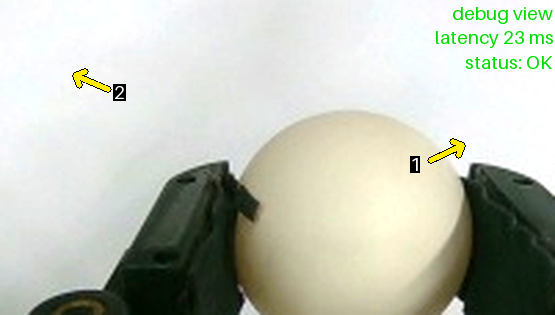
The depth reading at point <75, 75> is 24.0 centimetres.
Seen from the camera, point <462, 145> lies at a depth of 22.7 centimetres.
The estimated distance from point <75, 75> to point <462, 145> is 15.3 centimetres.
